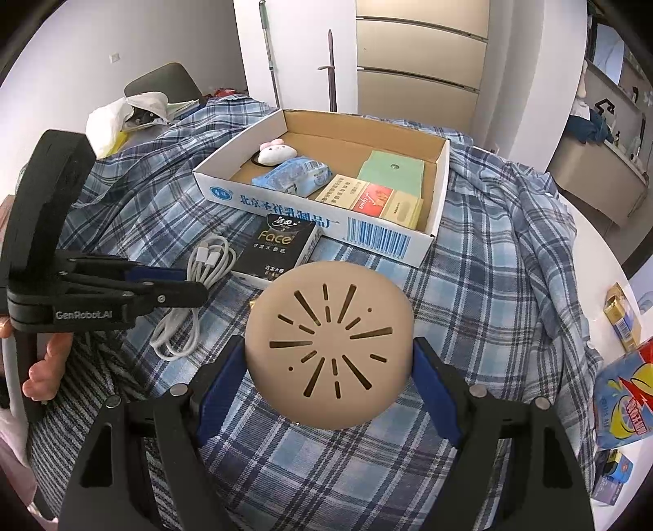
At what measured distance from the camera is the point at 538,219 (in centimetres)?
17.9

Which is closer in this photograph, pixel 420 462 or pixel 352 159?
pixel 420 462

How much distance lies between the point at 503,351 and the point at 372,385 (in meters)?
0.131

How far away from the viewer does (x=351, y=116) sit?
28.6 cm

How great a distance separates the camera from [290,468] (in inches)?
4.66

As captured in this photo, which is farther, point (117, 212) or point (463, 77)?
point (463, 77)

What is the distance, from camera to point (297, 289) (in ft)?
0.377

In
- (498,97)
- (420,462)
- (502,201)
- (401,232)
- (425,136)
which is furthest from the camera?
(498,97)

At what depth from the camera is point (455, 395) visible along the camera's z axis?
0.068 m

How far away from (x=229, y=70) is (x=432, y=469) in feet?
12.342

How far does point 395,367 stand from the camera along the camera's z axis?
9.9 centimetres

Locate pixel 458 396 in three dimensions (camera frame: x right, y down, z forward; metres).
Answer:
(0.044, 0.041, 0.067)

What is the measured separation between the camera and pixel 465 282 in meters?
0.188

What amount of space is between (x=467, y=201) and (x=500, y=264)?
88 mm

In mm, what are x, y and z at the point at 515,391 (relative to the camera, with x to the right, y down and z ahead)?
(138, 87, 128)

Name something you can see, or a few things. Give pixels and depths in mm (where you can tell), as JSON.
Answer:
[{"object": "cable", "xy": [212, 257]}, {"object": "small gold box", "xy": [623, 318]}, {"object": "white plastic bag", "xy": [123, 114]}, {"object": "tan round squishy bun", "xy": [331, 343], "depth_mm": 106}]

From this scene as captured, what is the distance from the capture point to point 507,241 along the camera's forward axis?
19.8 centimetres

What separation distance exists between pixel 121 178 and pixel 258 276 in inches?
11.89
